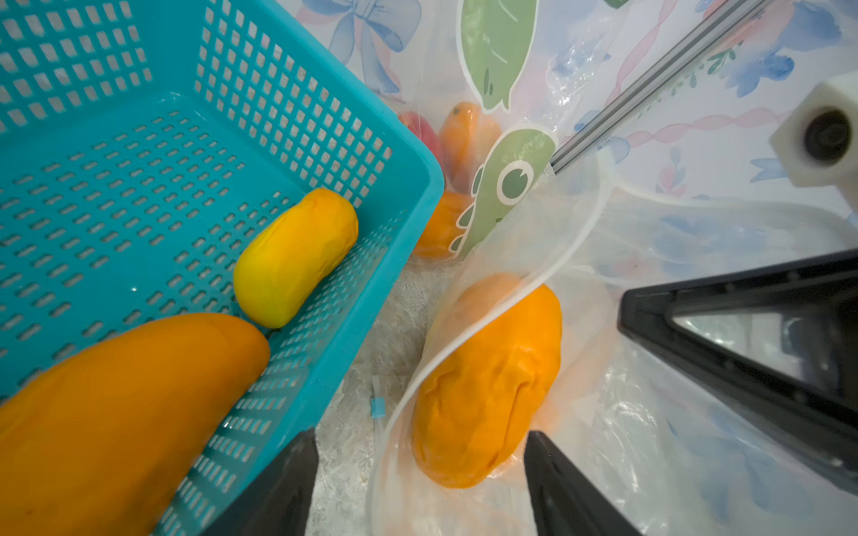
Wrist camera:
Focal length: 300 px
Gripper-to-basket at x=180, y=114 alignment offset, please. Left: 20.8 cm and up: 8.6 cm
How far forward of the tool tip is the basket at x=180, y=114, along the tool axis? 22.5 cm
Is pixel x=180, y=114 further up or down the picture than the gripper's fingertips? Up
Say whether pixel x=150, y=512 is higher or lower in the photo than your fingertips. Lower
